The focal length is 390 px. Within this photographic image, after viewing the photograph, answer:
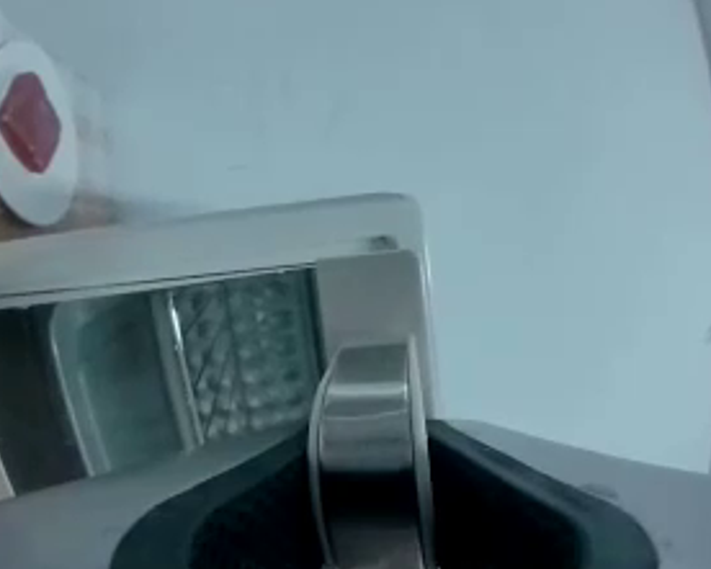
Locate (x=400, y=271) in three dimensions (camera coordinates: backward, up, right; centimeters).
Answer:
(-15.3, 0.5, 1.8)

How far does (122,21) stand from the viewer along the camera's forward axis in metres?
0.417

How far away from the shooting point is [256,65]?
1.545 ft

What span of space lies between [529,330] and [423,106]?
408mm

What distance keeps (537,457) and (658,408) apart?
0.986 meters

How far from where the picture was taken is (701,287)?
755 millimetres

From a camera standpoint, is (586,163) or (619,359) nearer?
(586,163)

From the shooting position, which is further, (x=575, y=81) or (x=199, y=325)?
(x=575, y=81)

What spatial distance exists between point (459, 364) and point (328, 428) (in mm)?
551

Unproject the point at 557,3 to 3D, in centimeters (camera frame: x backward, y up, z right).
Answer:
(-56.5, 52.0, 38.3)

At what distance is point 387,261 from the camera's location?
0.507 feet

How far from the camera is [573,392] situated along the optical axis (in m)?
0.678

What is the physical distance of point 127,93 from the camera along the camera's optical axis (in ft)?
1.432

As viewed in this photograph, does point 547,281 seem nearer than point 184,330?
No

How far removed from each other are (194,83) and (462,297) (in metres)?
0.496

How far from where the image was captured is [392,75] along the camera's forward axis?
51.6cm

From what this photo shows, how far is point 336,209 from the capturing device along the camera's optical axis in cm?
16.6
